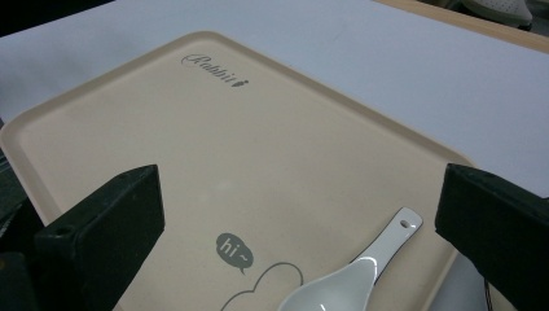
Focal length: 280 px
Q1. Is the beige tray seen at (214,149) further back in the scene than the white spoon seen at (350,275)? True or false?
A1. True

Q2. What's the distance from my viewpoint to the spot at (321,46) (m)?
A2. Approx. 0.365 m

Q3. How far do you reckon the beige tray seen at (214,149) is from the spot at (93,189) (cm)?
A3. Approx. 10.5 cm

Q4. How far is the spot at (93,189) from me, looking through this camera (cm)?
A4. Approx. 23.4 cm

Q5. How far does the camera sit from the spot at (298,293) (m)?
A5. Approx. 0.176 m

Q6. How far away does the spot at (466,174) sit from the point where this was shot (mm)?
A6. Approx. 80 mm

